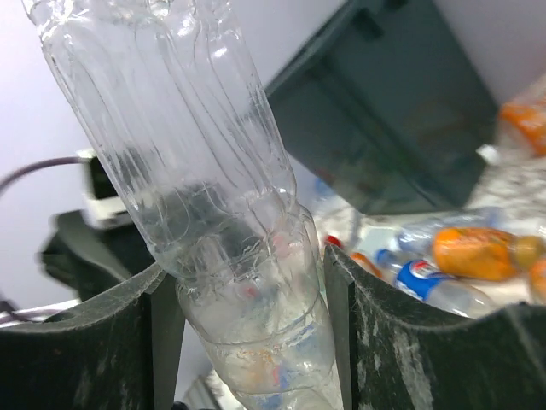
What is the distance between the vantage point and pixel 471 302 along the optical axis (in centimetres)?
36.1

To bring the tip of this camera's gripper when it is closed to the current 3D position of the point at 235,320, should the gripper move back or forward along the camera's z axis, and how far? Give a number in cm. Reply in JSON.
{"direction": "back", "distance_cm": 3.2}

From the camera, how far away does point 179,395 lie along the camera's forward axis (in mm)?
843

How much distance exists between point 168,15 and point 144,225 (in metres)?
0.064

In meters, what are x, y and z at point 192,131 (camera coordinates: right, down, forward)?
(-0.026, -0.024, 0.104)

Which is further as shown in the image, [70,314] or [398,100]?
[398,100]

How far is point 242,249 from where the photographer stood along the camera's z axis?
0.373 feet

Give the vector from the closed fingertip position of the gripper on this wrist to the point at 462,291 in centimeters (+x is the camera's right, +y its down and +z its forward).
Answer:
(21.8, 7.6, 22.7)

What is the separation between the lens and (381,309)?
7.6 centimetres

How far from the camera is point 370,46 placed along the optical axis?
437 millimetres

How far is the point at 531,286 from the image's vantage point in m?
0.313

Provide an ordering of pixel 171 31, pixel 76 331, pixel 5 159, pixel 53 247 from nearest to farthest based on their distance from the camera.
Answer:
pixel 76 331 → pixel 171 31 → pixel 53 247 → pixel 5 159

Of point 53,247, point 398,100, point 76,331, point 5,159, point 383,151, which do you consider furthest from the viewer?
point 5,159

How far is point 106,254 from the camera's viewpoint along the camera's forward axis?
22.5cm

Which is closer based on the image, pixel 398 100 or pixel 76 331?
pixel 76 331

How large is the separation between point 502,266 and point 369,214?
1.173 feet

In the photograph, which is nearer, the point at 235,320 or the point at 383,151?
the point at 235,320

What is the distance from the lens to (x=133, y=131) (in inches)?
3.88

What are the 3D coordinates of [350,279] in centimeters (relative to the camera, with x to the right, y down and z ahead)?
(2.2, 2.1, 9.9)

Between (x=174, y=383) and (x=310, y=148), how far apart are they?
1.745ft

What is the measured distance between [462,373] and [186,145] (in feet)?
0.294

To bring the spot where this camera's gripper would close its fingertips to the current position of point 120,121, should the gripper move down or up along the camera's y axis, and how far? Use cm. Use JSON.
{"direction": "up", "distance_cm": 4.4}

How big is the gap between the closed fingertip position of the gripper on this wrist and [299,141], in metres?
0.479

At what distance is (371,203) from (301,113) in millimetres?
258

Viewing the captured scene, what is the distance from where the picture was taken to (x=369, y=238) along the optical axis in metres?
0.639

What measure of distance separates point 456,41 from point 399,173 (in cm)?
23.0

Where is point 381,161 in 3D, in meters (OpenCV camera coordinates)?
(0.166, -0.071, 0.522)
